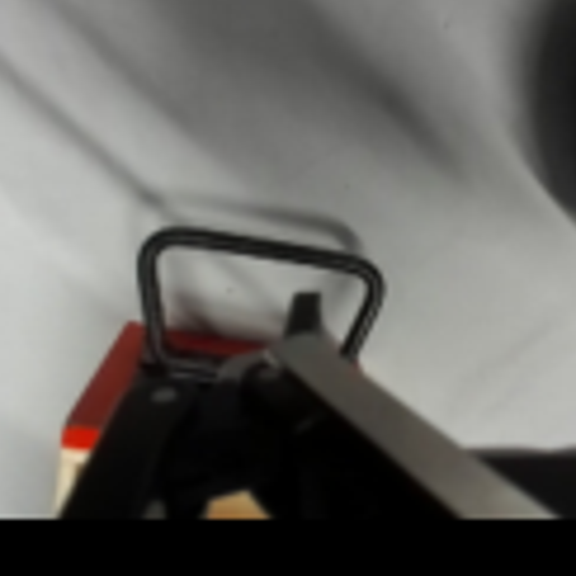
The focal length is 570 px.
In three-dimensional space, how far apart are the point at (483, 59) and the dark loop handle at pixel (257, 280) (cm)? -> ~14.6 cm
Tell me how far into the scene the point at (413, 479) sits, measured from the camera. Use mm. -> The point at (413, 479) sits about 77 mm away.
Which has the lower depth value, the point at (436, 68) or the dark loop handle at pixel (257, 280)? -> The point at (436, 68), it seems.
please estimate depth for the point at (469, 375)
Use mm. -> I'd say 303 mm.
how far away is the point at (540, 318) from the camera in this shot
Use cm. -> That's 28.7 cm.
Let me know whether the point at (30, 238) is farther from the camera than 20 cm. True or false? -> True
